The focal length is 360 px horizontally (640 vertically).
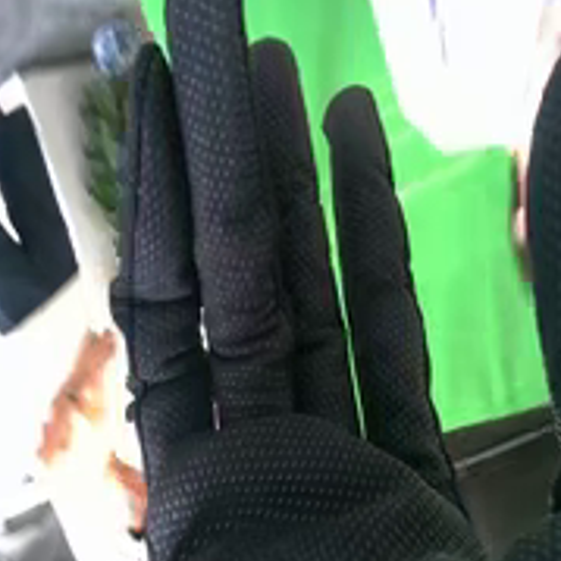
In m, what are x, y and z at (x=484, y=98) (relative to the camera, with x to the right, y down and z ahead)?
(0.370, -0.186, 0.624)

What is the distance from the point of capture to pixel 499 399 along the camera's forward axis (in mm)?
1184

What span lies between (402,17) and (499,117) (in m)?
0.20

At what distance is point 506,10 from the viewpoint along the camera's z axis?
56.4cm

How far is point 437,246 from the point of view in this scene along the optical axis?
1.13 meters

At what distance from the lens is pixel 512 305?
111.6 cm

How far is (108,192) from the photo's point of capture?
2146 millimetres

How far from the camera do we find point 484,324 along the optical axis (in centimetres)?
114.9

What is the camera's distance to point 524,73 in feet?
1.89

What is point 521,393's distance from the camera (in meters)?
1.16

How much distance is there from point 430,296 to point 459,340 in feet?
0.44

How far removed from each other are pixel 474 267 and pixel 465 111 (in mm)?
571

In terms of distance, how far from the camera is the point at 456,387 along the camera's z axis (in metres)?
1.21

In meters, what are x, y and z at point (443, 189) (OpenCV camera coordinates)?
(0.513, -0.161, 1.091)

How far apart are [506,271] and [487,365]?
19.3cm

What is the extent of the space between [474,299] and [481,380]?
17.5 centimetres

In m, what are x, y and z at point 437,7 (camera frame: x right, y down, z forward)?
(0.280, -0.274, 0.617)
